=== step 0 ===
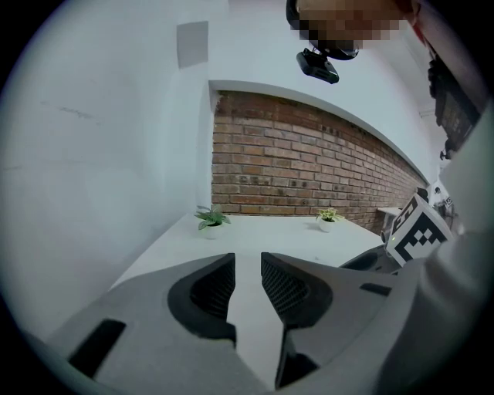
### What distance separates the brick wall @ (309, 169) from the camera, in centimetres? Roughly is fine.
Roughly 69cm from the viewpoint.

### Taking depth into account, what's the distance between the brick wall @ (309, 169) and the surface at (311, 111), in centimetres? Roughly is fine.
Roughly 40cm in a straight line.

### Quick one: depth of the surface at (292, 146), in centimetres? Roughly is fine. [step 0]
Roughly 66cm from the viewpoint.

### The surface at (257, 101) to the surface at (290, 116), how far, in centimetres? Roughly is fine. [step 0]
Around 22cm.

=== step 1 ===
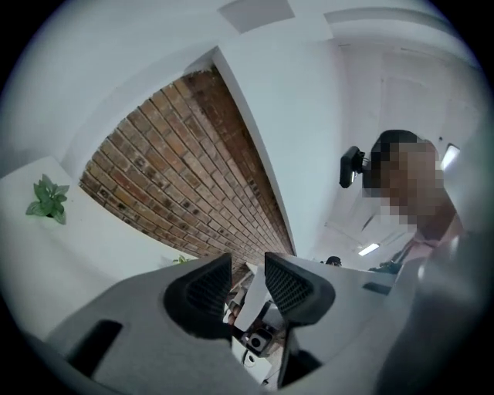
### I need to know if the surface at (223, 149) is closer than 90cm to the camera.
Yep

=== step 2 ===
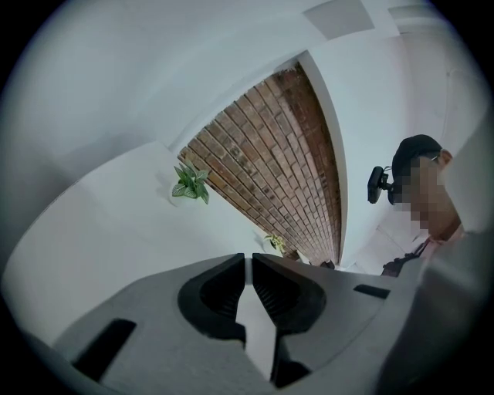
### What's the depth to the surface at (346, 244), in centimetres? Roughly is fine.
Roughly 170cm.

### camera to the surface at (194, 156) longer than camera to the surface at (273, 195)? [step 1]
Nope

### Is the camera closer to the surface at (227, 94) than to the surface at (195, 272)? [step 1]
Nope

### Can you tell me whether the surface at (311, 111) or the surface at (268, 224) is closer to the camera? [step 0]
Pretty sure it's the surface at (268, 224).

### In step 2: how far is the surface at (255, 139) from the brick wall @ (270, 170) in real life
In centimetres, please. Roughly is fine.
approx 20cm

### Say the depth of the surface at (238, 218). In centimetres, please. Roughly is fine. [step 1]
Close to 91cm.

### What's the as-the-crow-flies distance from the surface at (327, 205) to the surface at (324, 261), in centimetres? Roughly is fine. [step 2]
About 231cm apart.

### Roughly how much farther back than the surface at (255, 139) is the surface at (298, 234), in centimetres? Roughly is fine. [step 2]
Around 62cm deeper.

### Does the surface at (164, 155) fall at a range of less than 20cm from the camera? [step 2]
Nope

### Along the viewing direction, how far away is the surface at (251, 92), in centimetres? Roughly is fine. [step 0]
Roughly 57cm from the viewpoint.

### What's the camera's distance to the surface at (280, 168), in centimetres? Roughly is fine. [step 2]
About 67cm from the camera.

